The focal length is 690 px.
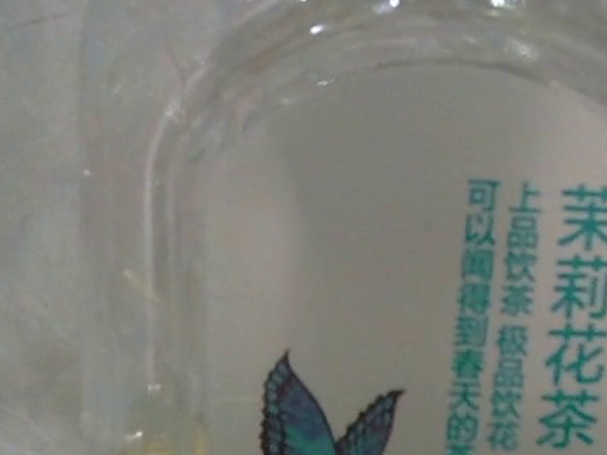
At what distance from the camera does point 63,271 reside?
0.105m

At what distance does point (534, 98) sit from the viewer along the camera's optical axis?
0.143 feet

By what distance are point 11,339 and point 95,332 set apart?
0.041ft

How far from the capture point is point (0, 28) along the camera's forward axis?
0.099 metres

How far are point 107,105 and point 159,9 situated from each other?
1.5 centimetres

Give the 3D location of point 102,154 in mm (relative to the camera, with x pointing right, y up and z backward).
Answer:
(-29, 11, -101)

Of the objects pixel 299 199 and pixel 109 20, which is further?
pixel 109 20

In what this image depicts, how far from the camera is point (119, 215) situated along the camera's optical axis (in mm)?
103

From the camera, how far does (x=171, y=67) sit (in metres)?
0.099

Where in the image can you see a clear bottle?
(417, 323)

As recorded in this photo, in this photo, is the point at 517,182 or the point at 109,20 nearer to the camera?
the point at 517,182

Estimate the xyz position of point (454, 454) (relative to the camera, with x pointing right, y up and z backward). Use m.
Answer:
(0.011, -0.016, -0.048)

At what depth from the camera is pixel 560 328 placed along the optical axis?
0.046 metres

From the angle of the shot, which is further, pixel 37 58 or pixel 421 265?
pixel 37 58

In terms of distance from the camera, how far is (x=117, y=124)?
10.1 centimetres

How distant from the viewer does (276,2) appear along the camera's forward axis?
0.096m

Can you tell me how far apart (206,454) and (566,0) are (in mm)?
83
